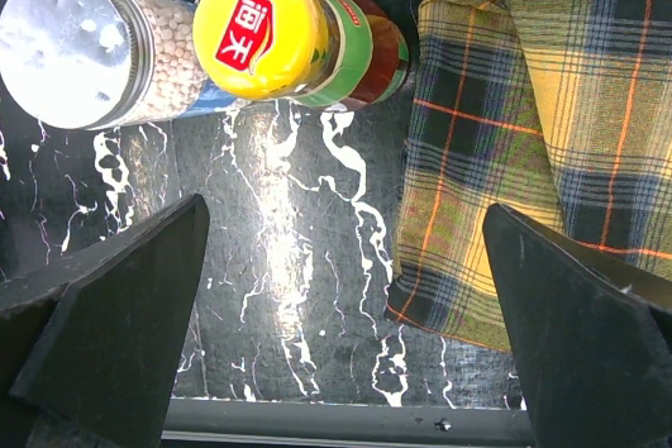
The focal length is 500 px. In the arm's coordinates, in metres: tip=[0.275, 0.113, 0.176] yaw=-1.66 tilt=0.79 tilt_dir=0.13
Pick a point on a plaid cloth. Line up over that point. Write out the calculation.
Plaid cloth: at (582, 94)
Spot straight below the gripper: (401, 157)
Offset right in the picture ~ 0.093 m
Offset up in the picture ~ 0.036 m
Picture right, in the arm's axes = (cos(yaw), sin(yaw)) = (cos(-1.66), sin(-1.66)) = (-0.089, -0.996)
Picture up, in the arm's axes = (-sin(yaw), cos(yaw)) = (0.996, -0.089)
Move = offset right * picture right + offset up * picture up = 0.093 * (-0.089, -0.996) + 0.036 * (0.996, -0.089) = (0.028, -0.096) m
Goal = tip + move = (0.275, 0.113) + (0.028, -0.096) = (0.303, 0.017) m
Distance to move = sqrt(0.028**2 + (-0.096)**2) = 0.100 m
Lined up before moving (within 0.02 m)? 0.100 >= 0.02, so no
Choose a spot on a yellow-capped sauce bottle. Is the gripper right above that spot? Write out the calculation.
Yellow-capped sauce bottle: at (272, 37)
Spot straight below the gripper: (401, 157)
Offset right in the picture ~ -0.009 m
Offset up in the picture ~ 0.049 m
Picture right, in the arm's axes = (cos(yaw), sin(yaw)) = (cos(-1.66), sin(-1.66)) = (-0.089, -0.996)
Picture up, in the arm's axes = (-sin(yaw), cos(yaw)) = (0.996, -0.089)
Move = offset right * picture right + offset up * picture up = -0.009 * (-0.089, -0.996) + 0.049 * (0.996, -0.089) = (0.050, 0.005) m
Goal = tip + move = (0.275, 0.113) + (0.050, 0.005) = (0.325, 0.118) m
Distance to move = sqrt(0.050**2 + 0.005**2) = 0.050 m
Lined up (within 0.02 m)? 0.050 >= 0.02, so no
